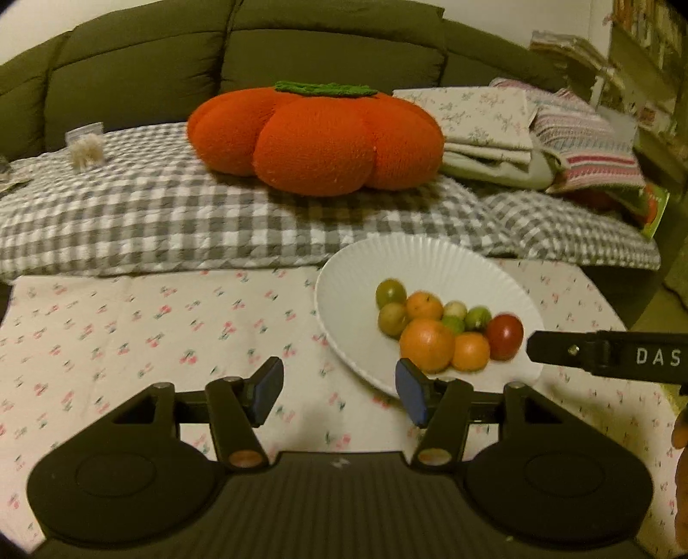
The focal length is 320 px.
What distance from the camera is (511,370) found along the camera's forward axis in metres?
0.231

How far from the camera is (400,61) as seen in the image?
66.9cm

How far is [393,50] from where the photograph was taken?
2.151ft

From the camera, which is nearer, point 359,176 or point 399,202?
point 359,176

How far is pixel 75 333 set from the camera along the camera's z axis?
0.765 feet

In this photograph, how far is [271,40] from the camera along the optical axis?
0.623 meters

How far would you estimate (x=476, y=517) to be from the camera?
0.042 m

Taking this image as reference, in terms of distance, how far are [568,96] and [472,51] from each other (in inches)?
12.23

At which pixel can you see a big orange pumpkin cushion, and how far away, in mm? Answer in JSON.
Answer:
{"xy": [318, 133], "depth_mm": 298}

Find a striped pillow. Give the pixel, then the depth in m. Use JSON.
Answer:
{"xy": [580, 142], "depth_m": 0.473}

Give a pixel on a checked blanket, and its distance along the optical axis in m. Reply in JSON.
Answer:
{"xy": [171, 224], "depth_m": 0.308}

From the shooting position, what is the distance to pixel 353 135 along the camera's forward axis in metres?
0.310

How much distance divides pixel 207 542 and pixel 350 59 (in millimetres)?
882

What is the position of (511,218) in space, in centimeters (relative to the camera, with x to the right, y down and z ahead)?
(28.8, -12.0, 47.7)

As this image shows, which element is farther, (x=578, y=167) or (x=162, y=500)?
(x=578, y=167)

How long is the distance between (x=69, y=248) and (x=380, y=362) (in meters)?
0.364

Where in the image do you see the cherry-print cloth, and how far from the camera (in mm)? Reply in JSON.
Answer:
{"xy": [128, 336], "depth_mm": 246}

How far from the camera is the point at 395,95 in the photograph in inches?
25.21

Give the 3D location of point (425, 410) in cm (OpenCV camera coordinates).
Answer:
(2.7, 3.8, 9.3)

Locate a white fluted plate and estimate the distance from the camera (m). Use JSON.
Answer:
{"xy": [430, 267], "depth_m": 0.334}

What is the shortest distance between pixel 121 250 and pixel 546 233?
0.575 meters

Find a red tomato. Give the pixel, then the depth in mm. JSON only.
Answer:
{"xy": [504, 336], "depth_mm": 235}

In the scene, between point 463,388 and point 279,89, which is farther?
point 279,89
